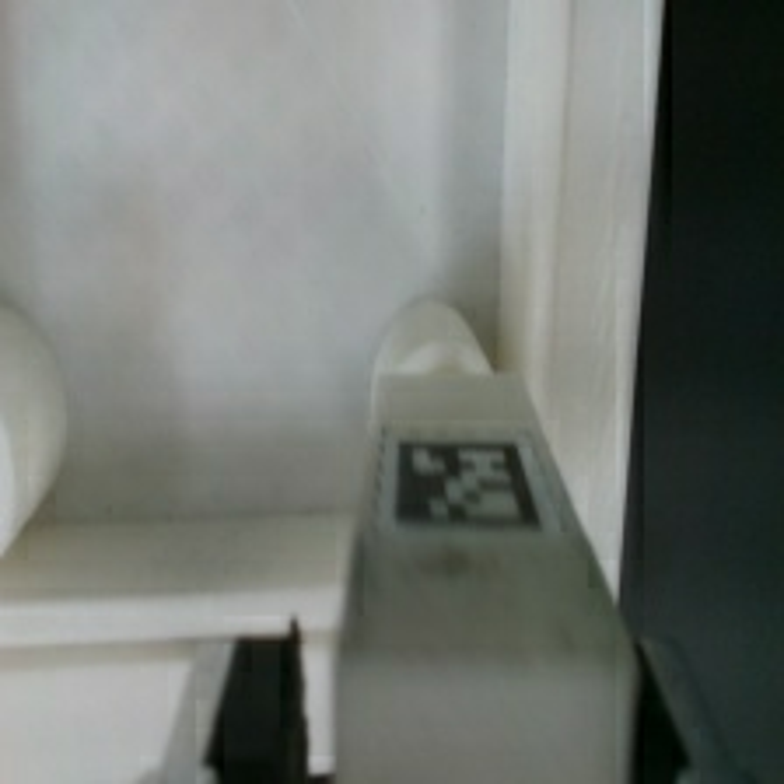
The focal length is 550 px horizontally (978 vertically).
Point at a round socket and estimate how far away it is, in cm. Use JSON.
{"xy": [439, 341], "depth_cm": 13.2}
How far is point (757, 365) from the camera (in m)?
0.168
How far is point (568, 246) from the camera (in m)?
0.130
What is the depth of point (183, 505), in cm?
15.9
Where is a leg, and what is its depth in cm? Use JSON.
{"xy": [463, 526], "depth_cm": 8.1}
